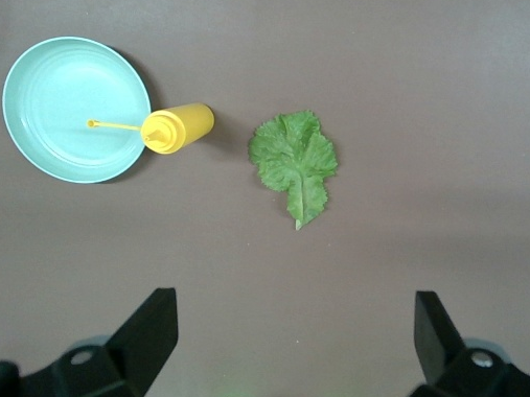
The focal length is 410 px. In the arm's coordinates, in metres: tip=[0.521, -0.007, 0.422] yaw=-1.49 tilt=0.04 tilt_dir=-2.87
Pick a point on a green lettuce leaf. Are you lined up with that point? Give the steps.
Green lettuce leaf: pixel (293, 156)
Spot straight below the gripper: (314, 151)
Gap right in the picture: about -0.030 m
Gap up in the picture: about -0.006 m
Picture right, in the arm's axes = (cos(yaw), sin(yaw)) = (cos(-1.49), sin(-1.49)) = (0.081, -0.997)
Picture up, in the arm's axes = (-sin(yaw), cos(yaw)) = (0.997, 0.081)
Move = gap right * picture right + gap up * picture up = -0.030 * (0.081, -0.997) + (-0.006) * (0.997, 0.081) = (-0.008, 0.029) m
Goal = tip + move = (0.521, -0.007) + (-0.008, 0.029) = (0.513, 0.022) m
Distance to move = sqrt((-0.008)^2 + 0.029^2) = 0.030 m
Lined up (within 0.02 m)? 0.030 >= 0.02, so no
